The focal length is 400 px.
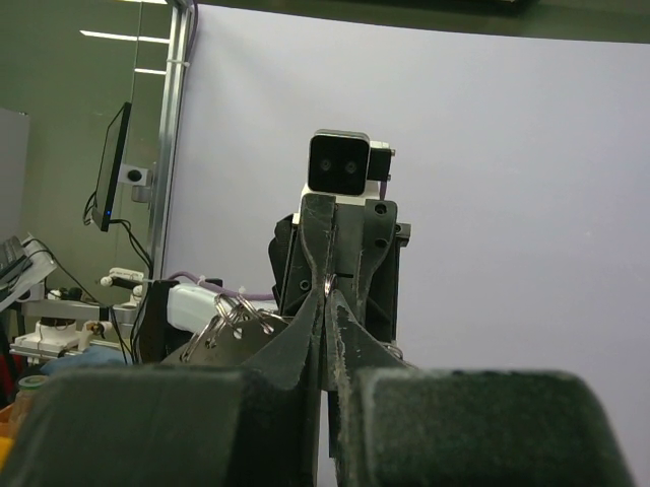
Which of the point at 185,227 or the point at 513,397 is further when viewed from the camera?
the point at 185,227

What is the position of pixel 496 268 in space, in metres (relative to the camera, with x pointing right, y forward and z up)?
(0.313, 0.741, -0.038)

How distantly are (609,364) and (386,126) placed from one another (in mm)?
609

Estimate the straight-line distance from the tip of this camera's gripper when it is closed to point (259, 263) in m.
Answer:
0.643

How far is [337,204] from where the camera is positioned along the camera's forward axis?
0.834 ft

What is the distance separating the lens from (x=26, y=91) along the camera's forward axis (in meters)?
2.380

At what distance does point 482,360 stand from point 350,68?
0.604 m

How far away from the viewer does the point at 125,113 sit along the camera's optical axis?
2.053ft

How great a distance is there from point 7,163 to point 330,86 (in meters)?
2.309

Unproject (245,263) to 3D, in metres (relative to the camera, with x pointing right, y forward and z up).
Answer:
(-0.164, 0.782, -0.030)

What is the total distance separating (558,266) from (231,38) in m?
0.756

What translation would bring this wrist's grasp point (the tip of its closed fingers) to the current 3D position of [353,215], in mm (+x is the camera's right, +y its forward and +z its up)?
(16, 98, 39)

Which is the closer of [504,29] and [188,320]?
[188,320]

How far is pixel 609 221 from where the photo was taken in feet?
2.353

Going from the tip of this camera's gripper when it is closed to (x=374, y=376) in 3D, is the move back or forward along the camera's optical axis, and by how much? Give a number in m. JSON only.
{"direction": "back", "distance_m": 0.115}

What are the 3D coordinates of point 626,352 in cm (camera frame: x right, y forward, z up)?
(55.1, 72.8, -19.4)

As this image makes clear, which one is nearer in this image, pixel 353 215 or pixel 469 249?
pixel 353 215

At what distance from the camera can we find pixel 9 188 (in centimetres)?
220.6

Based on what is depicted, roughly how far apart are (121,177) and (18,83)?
7.833 feet

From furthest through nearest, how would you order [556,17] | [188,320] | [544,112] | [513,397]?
[556,17] > [544,112] > [188,320] > [513,397]

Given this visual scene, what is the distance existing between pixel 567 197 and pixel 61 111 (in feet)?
8.941

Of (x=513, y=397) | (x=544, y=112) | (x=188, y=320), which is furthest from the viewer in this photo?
(x=544, y=112)

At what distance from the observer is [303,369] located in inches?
2.99

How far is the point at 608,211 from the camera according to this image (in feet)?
2.349

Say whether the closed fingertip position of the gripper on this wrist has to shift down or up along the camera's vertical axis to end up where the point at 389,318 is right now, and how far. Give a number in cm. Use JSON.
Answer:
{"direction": "down", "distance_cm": 2.2}

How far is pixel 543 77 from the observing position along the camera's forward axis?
712mm

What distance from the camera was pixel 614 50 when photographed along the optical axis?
69.7 cm
